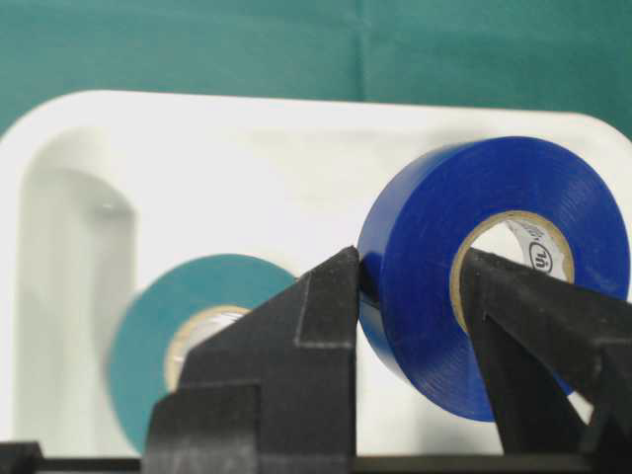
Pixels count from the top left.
estimated depth of pixel <344, 182> ... 8.9 in
nearer of pixel <270, 210> and pixel <463, 99> ... pixel <270, 210>
pixel <622, 96> distance from viewpoint ... 11.8 in
range to pixel <294, 182> ... 8.8 in
pixel <222, 275> vs pixel <178, 87> nearer ... pixel <222, 275>
